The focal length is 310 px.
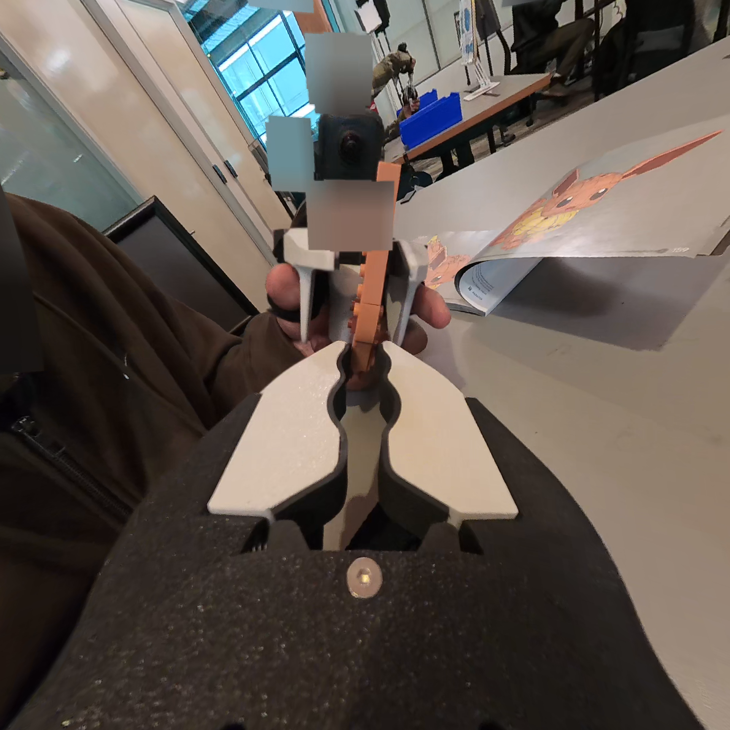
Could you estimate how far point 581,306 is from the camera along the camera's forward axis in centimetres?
22.3

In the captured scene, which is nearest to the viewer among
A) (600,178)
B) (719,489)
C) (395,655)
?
(395,655)

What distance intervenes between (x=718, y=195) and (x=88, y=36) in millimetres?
3414

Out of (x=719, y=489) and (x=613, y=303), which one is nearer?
(x=719, y=489)

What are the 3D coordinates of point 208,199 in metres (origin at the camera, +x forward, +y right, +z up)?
(2.630, -1.340, 1.425)

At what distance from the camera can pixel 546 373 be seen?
19.7 centimetres

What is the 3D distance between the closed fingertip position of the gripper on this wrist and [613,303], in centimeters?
18.7

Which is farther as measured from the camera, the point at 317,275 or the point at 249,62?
the point at 249,62

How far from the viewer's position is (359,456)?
21.8cm

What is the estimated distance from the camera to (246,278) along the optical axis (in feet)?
9.045

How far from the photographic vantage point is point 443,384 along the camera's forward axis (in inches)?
3.98

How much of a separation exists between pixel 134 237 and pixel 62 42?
2.474 metres

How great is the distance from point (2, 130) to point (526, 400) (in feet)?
8.983

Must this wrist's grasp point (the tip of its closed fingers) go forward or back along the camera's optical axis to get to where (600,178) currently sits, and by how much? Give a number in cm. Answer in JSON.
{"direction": "forward", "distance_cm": 5.8}

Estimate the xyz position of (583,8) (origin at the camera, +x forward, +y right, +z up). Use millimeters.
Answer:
(3289, 2346, 3823)

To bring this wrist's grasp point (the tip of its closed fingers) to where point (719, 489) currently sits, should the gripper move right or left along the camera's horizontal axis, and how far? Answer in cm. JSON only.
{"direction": "right", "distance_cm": 14.5}

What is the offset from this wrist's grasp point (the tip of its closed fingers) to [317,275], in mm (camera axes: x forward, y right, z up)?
(28, -26, 42)

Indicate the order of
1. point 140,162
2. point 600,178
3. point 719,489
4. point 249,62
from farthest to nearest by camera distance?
point 249,62 → point 140,162 → point 600,178 → point 719,489

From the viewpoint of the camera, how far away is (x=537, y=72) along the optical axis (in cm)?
290.7

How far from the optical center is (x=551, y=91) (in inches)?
131.63

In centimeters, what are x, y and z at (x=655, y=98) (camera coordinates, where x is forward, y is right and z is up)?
(40.8, 38.7, 35.5)

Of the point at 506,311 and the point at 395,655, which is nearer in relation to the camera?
the point at 395,655

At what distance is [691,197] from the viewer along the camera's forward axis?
0.475ft

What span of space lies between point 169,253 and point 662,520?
2.587 ft

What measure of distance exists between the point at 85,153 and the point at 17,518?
2535 millimetres

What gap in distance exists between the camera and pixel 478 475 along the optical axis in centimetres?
7.2

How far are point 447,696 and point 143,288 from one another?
0.406 meters
